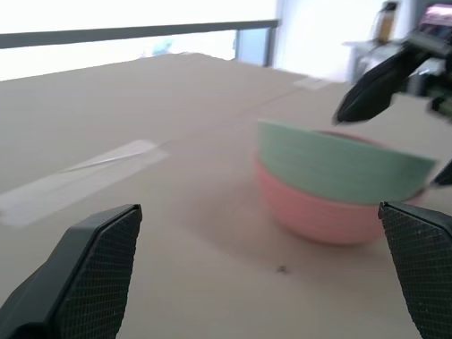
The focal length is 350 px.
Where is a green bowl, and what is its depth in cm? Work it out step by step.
Location: (335, 166)
Endpoints: (258, 153), (426, 182)
Span in pixels = √((426 - 258)² + (182 - 153)²) = 170 px
Real span ≈ 11.1 cm
Distance from the camera = focal length · real span / span in pixels = 350 · 11.1 / 170 = 22.9 cm
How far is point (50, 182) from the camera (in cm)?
34.2
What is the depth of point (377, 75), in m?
0.232
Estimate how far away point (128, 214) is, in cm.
9.6
